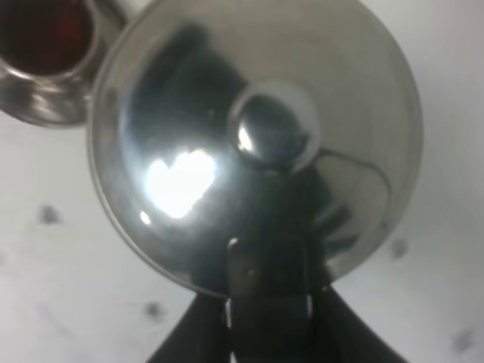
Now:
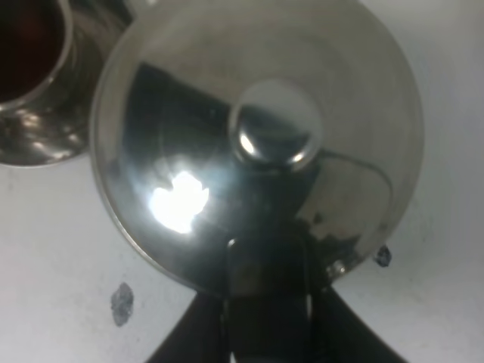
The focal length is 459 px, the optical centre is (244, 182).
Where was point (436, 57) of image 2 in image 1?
[467, 137]
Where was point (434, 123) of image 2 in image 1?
[453, 177]
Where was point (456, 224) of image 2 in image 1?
[447, 243]
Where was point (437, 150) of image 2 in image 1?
[450, 194]
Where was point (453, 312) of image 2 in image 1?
[430, 296]
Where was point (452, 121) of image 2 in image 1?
[464, 179]
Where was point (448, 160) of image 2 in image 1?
[454, 202]
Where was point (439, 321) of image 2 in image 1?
[420, 299]
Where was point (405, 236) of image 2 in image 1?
[416, 241]
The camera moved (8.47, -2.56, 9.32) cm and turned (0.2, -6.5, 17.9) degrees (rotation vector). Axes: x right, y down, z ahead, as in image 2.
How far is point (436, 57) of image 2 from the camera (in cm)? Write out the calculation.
Match in image 1: (467, 137)
Lens distortion: small
Corrected for the turn = (467, 137) rotated by (-0.2, 6.5, -17.9) degrees = (508, 57)
Disparity in x = 508 - 436 = 72 px
Pixels from centre = 508 - 244 = 264 px
Depth = (focal length × move right - pixels from centre × move ahead) / disparity = (459 × 8.47 - 264 × 9.32) / 72 = (3887.73 - 2460.48) / 72 = 1427.25 / 72 = 19.8 cm
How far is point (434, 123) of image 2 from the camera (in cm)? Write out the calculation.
Match in image 1: (453, 177)
Lens distortion: small
Corrected for the turn = (453, 177) rotated by (-0.2, 6.5, -17.9) degrees = (506, 102)
Disparity in x = 506 - 434 = 72 px
Pixels from centre = 506 - 244 = 262 px
Depth = (focal length × move right - pixels from centre × move ahead) / disparity = (459 × 8.47 - 262 × 9.32) / 72 = (3887.73 - 2441.84) / 72 = 1445.89 / 72 = 20.1 cm
